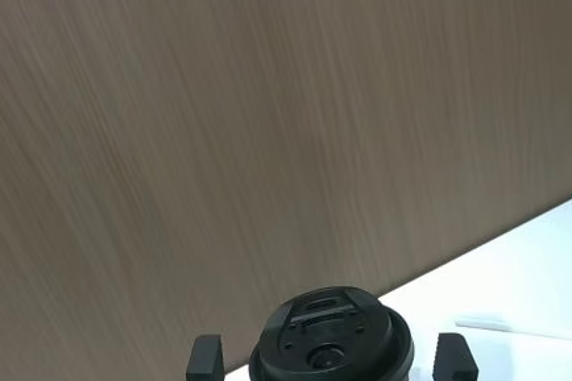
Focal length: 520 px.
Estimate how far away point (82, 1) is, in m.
0.327
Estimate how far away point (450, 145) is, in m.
0.482
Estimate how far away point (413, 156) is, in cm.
46.8
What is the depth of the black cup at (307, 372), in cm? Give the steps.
Physical size ≈ 8.0 cm
Opposite edges: (249, 372), (406, 374)
Apparent size = √((406 − 249)² + (374 − 372)²) = 157 px
Distance from the camera = focal length × physical size ÷ apparent size = 520 × 8.0 ÷ 157 = 26.5 cm
